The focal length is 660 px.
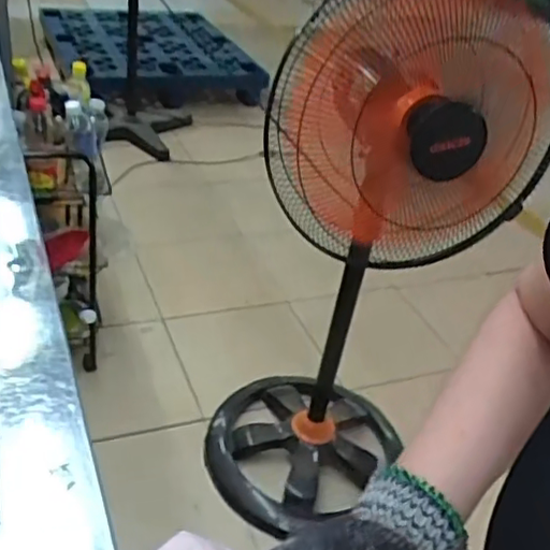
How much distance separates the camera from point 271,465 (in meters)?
1.449

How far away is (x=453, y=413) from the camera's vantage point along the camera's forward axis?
39.4cm

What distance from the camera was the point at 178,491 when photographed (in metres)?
1.404

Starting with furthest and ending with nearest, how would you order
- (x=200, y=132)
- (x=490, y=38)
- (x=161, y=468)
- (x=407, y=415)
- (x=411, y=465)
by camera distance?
(x=200, y=132)
(x=407, y=415)
(x=161, y=468)
(x=490, y=38)
(x=411, y=465)

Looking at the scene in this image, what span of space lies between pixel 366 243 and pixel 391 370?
69.7cm

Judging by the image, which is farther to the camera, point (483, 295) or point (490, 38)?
point (483, 295)

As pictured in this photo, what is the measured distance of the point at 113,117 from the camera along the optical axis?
8.877 feet

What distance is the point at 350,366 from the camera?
1.721 meters

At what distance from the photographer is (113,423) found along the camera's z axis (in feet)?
5.875

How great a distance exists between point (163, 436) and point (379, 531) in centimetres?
123.2

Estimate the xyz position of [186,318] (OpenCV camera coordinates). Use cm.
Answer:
(-25.3, 12.4, 188.7)

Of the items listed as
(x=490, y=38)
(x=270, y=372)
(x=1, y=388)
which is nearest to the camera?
(x=1, y=388)

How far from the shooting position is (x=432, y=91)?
3.085 feet

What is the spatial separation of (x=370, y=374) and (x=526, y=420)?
134.8 cm

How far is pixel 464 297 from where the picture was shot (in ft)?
6.460

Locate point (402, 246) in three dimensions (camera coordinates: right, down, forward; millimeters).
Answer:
(204, -46, 1072)

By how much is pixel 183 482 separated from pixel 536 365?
44.47 inches

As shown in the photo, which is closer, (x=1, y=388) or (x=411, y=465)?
(x=411, y=465)

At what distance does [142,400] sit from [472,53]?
51.13 inches

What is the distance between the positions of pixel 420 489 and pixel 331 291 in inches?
64.29

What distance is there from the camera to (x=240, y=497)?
4.629 ft

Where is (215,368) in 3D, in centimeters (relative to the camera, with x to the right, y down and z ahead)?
(-17.3, 27.2, 192.0)

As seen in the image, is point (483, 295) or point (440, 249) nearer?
point (440, 249)
